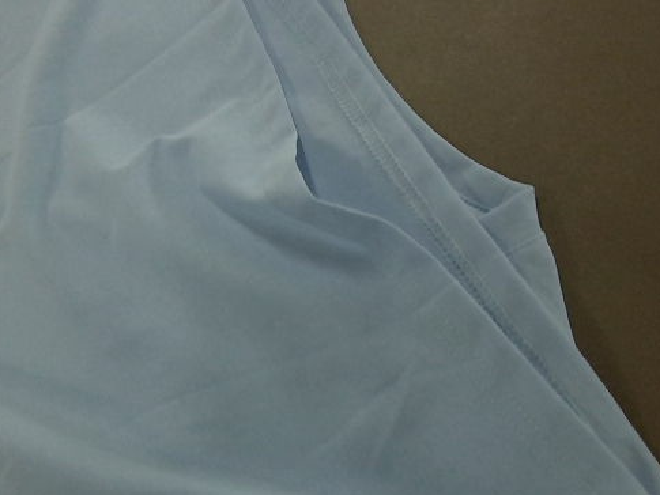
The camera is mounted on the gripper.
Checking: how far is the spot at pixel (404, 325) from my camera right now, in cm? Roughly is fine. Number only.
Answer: 25
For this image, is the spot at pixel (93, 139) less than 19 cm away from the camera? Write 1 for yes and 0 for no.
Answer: 0
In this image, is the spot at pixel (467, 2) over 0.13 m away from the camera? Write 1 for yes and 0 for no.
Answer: 1
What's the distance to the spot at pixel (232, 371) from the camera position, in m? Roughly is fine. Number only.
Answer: 0.27
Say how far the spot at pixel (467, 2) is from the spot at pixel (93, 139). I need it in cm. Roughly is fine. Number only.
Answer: 20
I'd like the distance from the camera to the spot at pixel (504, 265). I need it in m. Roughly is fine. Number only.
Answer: 0.24
